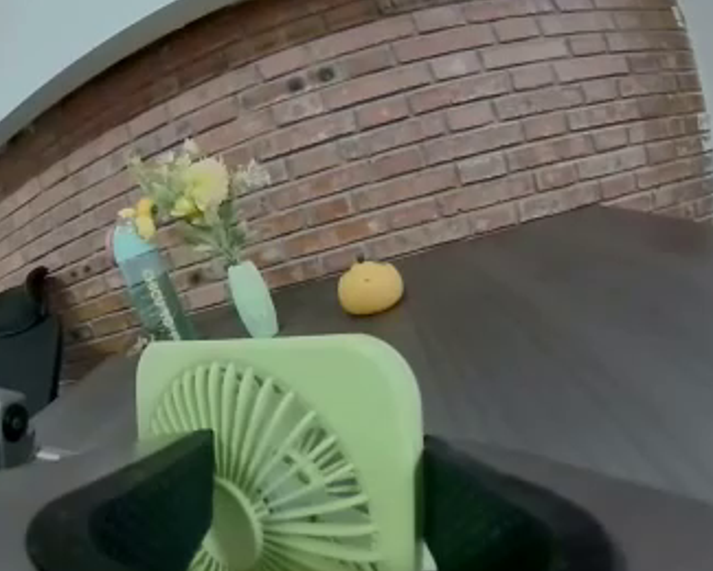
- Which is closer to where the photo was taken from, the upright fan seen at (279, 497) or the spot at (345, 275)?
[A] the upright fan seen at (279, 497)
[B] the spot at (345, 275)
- [A] the upright fan seen at (279, 497)
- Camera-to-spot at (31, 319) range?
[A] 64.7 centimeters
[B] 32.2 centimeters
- [A] 64.7 centimeters
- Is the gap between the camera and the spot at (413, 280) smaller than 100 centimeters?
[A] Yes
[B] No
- [A] Yes
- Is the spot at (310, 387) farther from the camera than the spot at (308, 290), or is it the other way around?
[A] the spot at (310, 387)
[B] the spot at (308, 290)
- [B] the spot at (308, 290)
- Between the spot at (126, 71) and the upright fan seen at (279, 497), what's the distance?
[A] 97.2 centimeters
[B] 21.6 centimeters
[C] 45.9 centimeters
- [A] 97.2 centimeters
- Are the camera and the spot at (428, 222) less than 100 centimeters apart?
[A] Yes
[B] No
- [A] Yes
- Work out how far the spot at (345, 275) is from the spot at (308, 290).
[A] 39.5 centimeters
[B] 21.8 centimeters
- [B] 21.8 centimeters
